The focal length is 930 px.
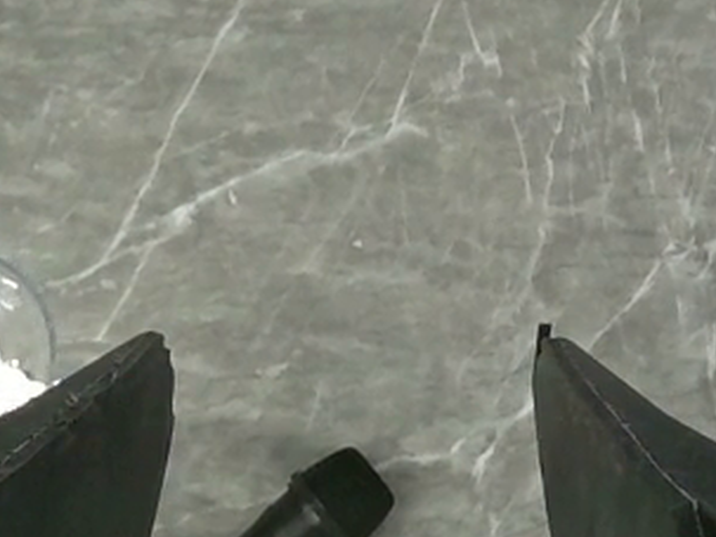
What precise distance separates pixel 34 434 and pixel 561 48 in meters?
0.512

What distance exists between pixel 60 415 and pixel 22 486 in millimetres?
17

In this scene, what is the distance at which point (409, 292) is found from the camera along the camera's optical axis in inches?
20.63

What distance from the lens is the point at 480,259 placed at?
529 millimetres

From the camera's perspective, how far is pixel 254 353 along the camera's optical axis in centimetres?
51.4

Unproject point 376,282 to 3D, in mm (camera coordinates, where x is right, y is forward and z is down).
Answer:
(11, 525, 8)

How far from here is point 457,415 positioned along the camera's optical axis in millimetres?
507

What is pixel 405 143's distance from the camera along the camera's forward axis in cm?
54.6

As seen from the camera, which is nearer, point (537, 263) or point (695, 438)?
point (695, 438)

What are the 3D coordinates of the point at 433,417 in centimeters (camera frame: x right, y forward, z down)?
(4.1, 50.7, 8.1)

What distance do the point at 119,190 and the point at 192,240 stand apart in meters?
0.052

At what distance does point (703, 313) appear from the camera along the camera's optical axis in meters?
0.523

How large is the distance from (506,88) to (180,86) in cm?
19.5

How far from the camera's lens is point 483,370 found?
51.3 cm

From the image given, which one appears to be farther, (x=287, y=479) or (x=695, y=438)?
(x=287, y=479)

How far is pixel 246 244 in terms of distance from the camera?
1.738ft

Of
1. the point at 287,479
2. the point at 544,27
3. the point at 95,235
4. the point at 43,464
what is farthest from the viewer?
the point at 544,27

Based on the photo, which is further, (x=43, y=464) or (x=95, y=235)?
(x=95, y=235)

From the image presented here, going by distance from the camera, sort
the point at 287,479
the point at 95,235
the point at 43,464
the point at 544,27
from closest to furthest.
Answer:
the point at 43,464 → the point at 287,479 → the point at 95,235 → the point at 544,27

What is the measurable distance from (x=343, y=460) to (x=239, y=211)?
15.8 cm

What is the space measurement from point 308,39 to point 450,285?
0.174 metres

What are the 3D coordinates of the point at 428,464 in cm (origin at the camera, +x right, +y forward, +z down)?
(3.8, 50.1, 10.5)

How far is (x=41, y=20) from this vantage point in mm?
563
